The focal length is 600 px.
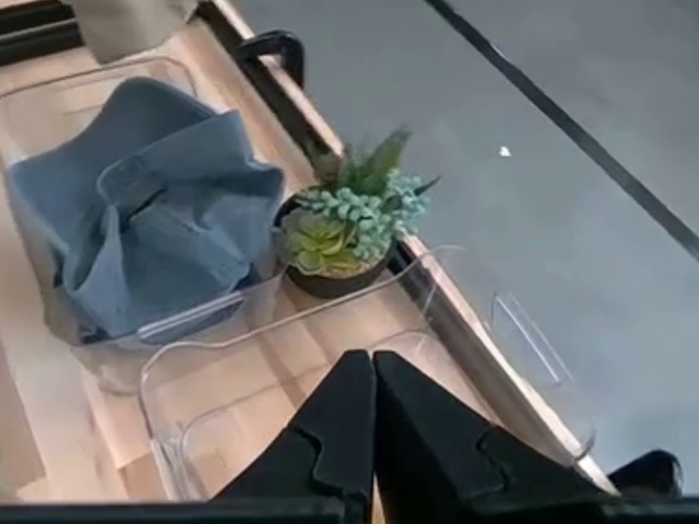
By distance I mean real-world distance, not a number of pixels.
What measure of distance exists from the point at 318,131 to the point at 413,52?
169.2 cm

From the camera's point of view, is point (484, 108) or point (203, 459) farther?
point (484, 108)

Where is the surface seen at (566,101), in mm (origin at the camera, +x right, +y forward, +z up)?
(746, 2122, 556)

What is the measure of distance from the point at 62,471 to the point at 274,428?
0.153m

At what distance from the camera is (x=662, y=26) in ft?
8.142

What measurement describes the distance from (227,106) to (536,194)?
4.520 ft

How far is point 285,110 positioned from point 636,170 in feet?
5.393

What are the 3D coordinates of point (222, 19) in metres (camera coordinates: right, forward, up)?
(-0.152, 0.709, 0.288)

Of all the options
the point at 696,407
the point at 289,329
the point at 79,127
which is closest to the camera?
the point at 289,329

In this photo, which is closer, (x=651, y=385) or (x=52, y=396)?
(x=52, y=396)

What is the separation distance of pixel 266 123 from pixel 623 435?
3.900 feet

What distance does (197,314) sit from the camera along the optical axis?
39.0 centimetres

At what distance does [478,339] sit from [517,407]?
2.42 inches

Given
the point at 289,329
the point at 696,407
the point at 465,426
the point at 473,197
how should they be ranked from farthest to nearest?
the point at 473,197 > the point at 696,407 > the point at 289,329 > the point at 465,426

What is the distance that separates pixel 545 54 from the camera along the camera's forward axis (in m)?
2.271

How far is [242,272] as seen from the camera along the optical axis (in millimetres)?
435

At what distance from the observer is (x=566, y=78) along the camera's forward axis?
7.220 ft

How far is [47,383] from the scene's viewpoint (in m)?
0.447

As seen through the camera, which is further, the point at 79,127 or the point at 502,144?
the point at 502,144

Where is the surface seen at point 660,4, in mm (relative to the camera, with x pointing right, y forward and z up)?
(1299, 2577, 1077)

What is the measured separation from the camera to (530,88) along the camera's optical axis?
213.6 centimetres

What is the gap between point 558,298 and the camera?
1.622 metres

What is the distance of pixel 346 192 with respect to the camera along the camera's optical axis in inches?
17.91
